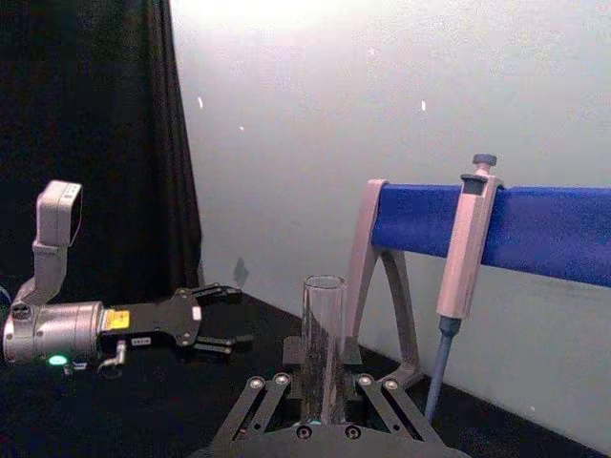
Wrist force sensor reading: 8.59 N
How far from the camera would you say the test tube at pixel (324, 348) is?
14.0 centimeters
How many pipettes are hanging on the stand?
One pipette
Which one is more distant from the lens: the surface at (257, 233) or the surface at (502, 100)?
The surface at (257, 233)
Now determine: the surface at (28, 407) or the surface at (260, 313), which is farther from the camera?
The surface at (260, 313)
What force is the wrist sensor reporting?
The wrist force sensor reports 8.59 N.
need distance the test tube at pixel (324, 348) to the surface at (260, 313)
63.6 centimeters
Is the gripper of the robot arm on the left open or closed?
The gripper on the left is open.
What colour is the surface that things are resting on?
Black
